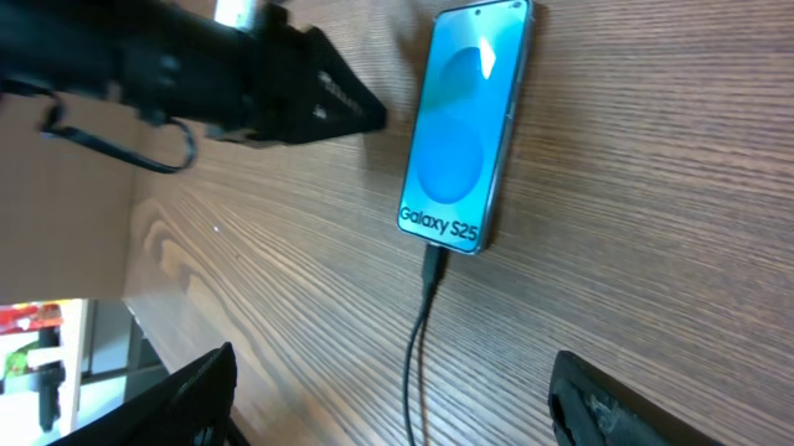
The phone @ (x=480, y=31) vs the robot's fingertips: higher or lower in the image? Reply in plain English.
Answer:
In the image, the phone @ (x=480, y=31) appears higher than the robot's fingertips.
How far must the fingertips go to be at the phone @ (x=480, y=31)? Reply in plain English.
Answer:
Something like 0.208 meters.
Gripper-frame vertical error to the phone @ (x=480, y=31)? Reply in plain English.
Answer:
Move 0.075 meters up.
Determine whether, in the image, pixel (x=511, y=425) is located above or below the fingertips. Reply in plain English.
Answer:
In the image, pixel (x=511, y=425) is below the fingertips.
